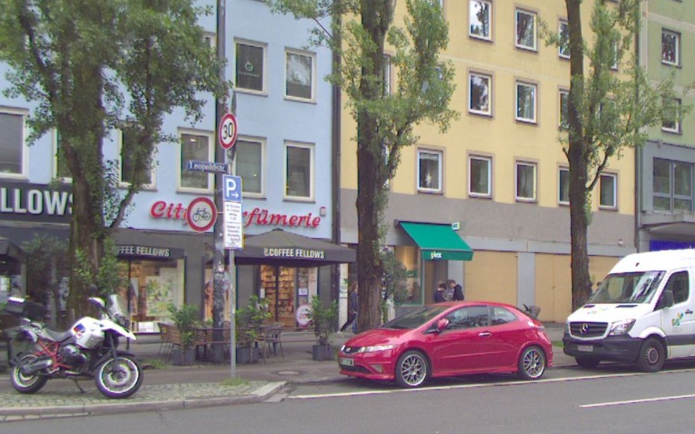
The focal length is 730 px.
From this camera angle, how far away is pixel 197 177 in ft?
74.0

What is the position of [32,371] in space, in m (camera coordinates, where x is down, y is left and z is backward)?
(2.16, 4.54, -10.64)

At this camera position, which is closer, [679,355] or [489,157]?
[679,355]

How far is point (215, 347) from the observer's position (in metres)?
15.9

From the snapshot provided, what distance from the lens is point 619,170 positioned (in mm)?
30603

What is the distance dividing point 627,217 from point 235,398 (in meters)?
24.5

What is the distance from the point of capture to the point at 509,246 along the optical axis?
27.4m

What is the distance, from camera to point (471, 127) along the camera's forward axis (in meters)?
27.2

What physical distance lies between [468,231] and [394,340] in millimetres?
15111

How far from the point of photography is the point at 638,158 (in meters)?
31.0

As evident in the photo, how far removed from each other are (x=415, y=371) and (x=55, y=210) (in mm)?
12524

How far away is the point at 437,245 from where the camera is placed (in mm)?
24128

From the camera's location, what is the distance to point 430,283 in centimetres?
2668

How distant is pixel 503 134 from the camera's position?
1099 inches

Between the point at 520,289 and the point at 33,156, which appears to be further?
the point at 520,289

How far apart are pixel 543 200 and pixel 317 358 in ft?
51.9

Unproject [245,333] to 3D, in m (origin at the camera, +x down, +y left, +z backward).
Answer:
(2.43, 2.20, -15.72)

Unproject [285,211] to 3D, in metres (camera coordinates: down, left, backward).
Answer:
(-0.14, 1.97, -23.59)

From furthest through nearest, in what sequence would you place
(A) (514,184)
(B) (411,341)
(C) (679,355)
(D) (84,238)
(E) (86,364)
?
1. (A) (514,184)
2. (C) (679,355)
3. (D) (84,238)
4. (B) (411,341)
5. (E) (86,364)

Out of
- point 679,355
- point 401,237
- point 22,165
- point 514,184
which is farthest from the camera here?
point 514,184

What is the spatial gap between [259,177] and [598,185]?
15308mm

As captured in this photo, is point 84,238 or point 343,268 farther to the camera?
point 343,268

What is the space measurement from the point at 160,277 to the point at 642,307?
45.9 feet
